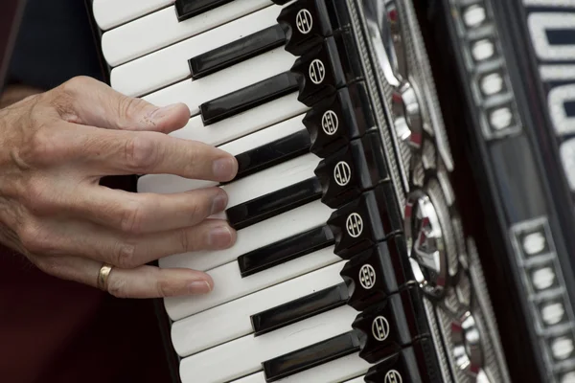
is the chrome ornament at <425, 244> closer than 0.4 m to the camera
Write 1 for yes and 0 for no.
0

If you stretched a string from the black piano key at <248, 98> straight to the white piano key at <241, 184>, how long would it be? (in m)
0.056 m.

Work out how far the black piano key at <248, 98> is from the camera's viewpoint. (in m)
0.774 m.

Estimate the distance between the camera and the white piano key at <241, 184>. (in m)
0.777 m.

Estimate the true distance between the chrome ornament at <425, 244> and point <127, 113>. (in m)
0.221 m.

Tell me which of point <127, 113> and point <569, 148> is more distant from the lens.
Point <127, 113>.

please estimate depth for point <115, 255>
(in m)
0.816 m.

